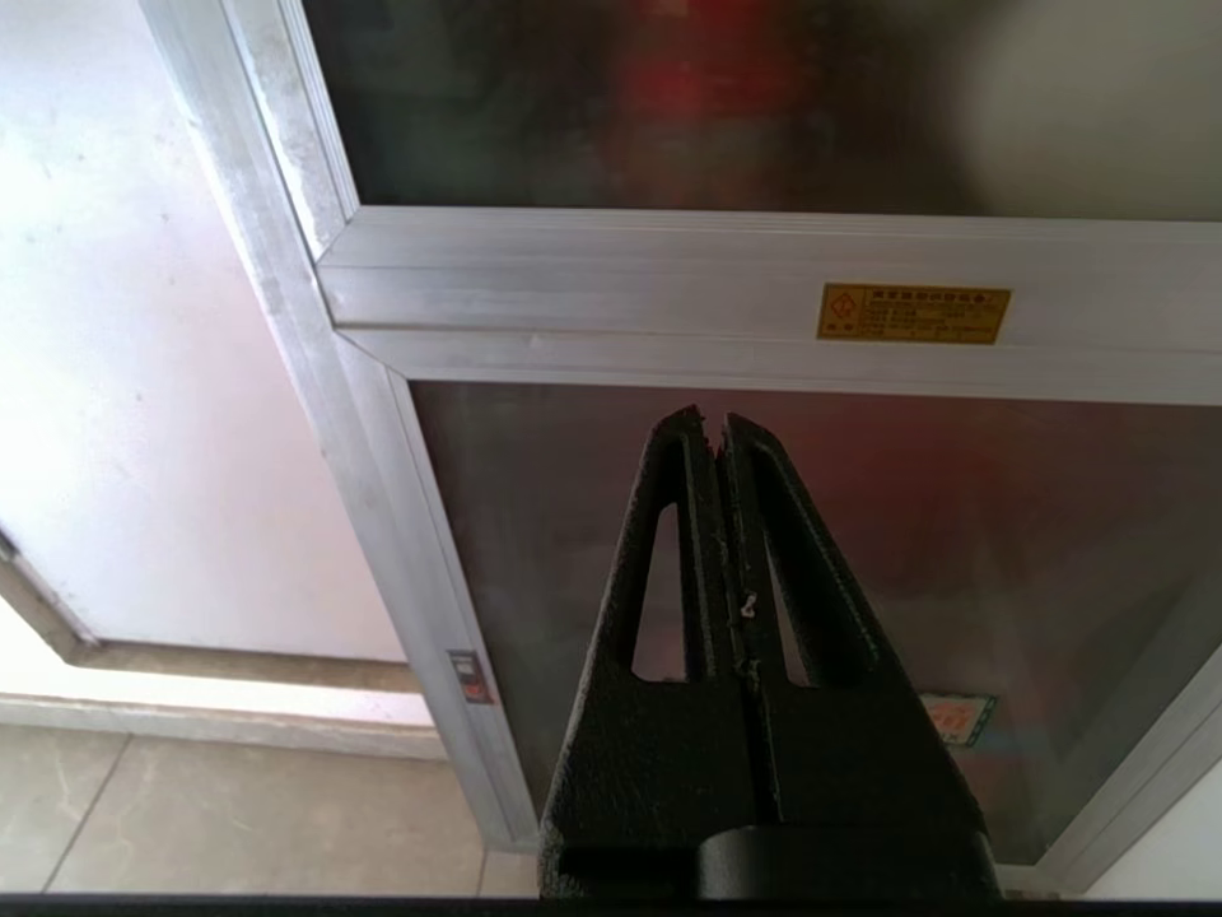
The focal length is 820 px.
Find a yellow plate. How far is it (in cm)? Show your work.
Position in the image: (914, 312)
Edge pixels: (818, 311), (1005, 317)
Span in pixels = √((1005 - 818)² + (317 - 311)²) = 187 px
Physical span ≈ 8.8 cm
Distance from the camera = focal length × physical span / span in pixels = 820 × 8.8 / 187 = 38.6 cm
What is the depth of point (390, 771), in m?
1.22
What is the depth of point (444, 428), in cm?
49.3
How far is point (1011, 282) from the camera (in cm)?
37.7
